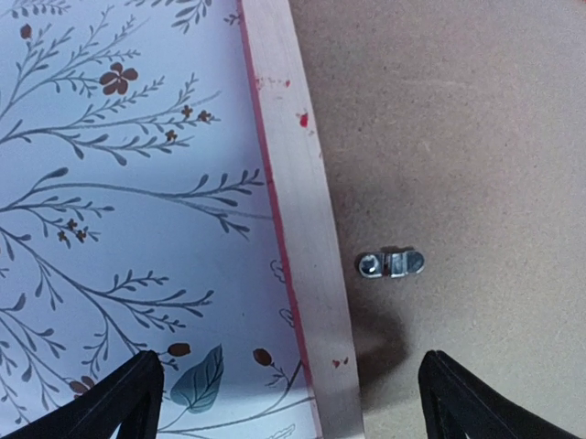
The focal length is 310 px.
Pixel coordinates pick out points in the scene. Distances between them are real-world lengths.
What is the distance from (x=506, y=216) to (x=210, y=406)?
5.67 inches

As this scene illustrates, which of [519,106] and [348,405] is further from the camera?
[519,106]

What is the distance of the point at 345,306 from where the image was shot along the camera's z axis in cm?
9.1

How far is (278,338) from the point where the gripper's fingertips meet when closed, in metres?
0.02

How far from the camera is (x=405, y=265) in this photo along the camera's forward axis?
103 mm

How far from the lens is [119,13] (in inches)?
3.77

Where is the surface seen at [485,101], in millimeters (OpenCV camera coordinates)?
(84, -49, 110)

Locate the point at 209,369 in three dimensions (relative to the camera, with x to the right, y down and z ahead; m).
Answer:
(-0.030, 0.057, 0.103)

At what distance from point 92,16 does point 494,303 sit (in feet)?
0.69

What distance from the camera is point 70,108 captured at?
0.09 m

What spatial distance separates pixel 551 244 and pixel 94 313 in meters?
0.20

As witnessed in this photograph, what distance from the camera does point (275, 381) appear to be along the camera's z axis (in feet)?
0.35

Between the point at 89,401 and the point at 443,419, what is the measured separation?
10.2 centimetres

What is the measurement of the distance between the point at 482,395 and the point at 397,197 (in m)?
0.07

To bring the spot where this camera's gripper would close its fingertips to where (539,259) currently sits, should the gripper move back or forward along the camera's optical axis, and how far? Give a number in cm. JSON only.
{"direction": "forward", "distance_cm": 2.0}

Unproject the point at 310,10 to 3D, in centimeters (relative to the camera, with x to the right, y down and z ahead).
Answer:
(0.8, -7.9, 10.2)

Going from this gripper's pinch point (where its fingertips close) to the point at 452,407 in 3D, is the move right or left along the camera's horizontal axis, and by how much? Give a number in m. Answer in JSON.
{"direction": "right", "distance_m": 0.047}

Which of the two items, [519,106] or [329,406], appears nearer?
[329,406]

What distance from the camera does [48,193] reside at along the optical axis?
0.09 meters

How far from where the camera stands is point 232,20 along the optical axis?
10.3 centimetres

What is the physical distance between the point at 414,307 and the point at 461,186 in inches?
1.95

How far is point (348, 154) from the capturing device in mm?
102

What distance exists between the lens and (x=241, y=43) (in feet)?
0.34

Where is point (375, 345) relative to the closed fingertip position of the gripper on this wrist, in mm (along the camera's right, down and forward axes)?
(31, -4, 12)
